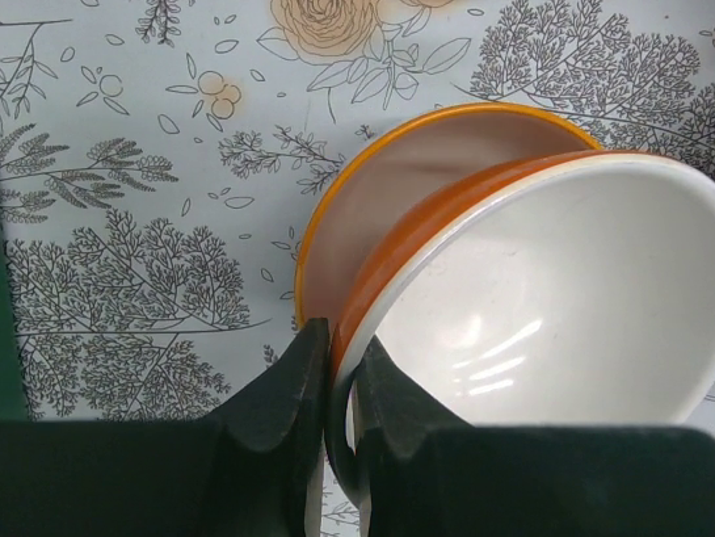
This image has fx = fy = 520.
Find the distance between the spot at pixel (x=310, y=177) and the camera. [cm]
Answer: Approx. 20.2 cm.
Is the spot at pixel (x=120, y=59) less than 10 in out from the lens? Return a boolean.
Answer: True
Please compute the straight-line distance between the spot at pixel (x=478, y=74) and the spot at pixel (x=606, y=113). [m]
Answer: Approx. 0.055 m.
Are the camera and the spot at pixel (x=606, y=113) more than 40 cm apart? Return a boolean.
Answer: False
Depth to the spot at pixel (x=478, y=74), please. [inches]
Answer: Approx. 7.7 in.
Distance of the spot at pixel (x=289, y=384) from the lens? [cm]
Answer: Approx. 9.4 cm.
